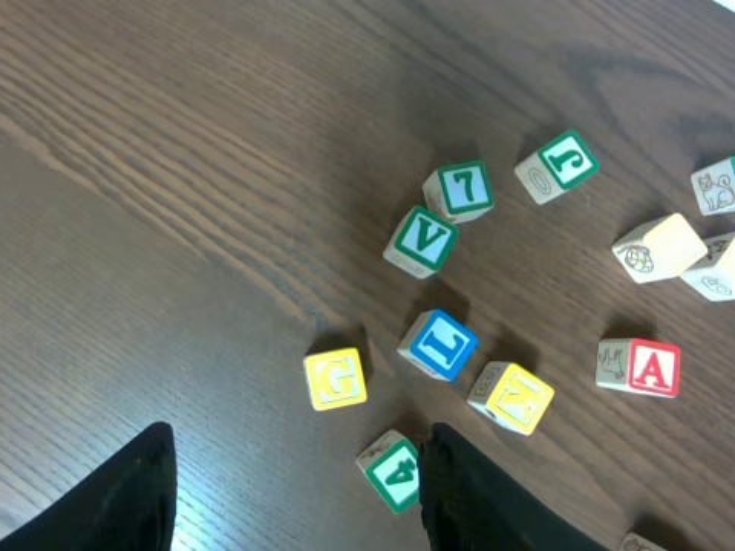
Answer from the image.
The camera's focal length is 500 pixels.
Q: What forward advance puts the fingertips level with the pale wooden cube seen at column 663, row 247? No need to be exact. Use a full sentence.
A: Along the gripper's pointing direction, the pale wooden cube seen at column 663, row 247 lies ahead of the fingertips by 201 millimetres.
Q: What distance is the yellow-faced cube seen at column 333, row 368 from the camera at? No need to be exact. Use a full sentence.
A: From where the picture was taken, the yellow-faced cube seen at column 333, row 368 is about 276 millimetres away.
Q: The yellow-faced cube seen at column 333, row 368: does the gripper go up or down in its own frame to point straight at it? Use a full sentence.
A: To aim directly at the yellow-faced cube seen at column 333, row 368, the end effector must shift, in its own frame, down.
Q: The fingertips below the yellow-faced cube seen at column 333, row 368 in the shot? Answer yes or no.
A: Yes.
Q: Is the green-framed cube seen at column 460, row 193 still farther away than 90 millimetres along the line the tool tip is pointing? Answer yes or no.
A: Yes
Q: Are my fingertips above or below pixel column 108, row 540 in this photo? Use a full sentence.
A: In the photo, the fingertips are above pixel column 108, row 540.
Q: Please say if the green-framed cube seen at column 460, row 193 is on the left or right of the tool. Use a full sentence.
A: To line up with the green-framed cube seen at column 460, row 193, the gripper must shift right.
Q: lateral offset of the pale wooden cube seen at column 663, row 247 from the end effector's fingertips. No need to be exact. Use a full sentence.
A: Lining my fingers up with the pale wooden cube seen at column 663, row 247 takes a sideways move of 220 millimetres to the right.
